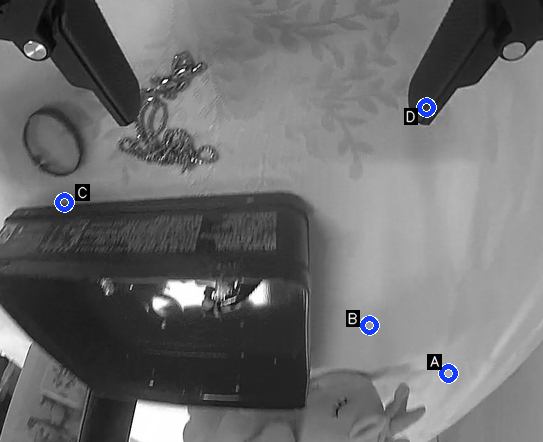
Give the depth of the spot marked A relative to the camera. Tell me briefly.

It's roughly 42.2 centimetres from the lens.

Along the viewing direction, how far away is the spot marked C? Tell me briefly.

It's about 22.2 centimetres away.

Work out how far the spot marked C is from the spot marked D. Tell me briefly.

It comes to 24.1 centimetres.

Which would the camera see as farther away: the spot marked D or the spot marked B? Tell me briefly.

The spot marked B is the more distant one.

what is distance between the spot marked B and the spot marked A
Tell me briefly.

I'd say 23.3 centimetres.

